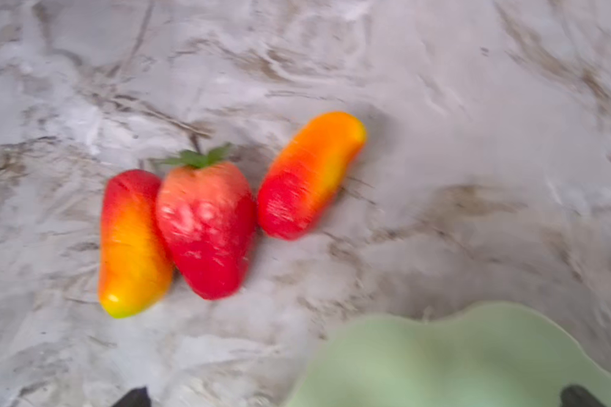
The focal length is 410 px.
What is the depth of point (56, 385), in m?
0.238
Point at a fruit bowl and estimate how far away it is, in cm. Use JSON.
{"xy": [424, 403], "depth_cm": 21.2}
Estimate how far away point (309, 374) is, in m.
0.178
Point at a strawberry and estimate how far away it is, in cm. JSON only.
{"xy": [204, 206], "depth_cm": 22.0}
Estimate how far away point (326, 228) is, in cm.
26.1
